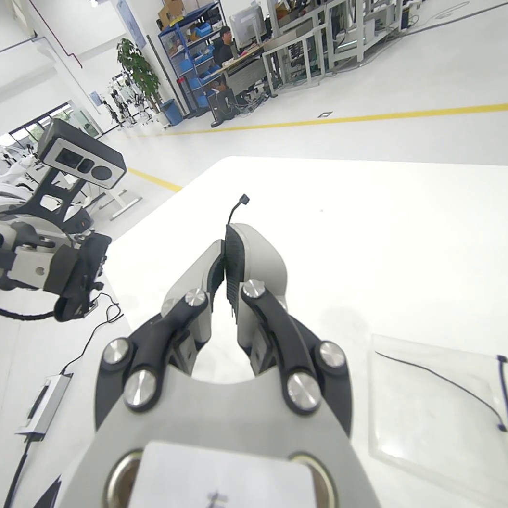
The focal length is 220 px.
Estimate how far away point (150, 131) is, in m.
5.468
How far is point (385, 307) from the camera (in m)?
0.266
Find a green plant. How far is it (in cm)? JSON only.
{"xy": [131, 58], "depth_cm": 442.4}
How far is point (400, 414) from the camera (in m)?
0.199
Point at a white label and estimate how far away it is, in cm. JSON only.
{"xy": [174, 475], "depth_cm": 4.4}
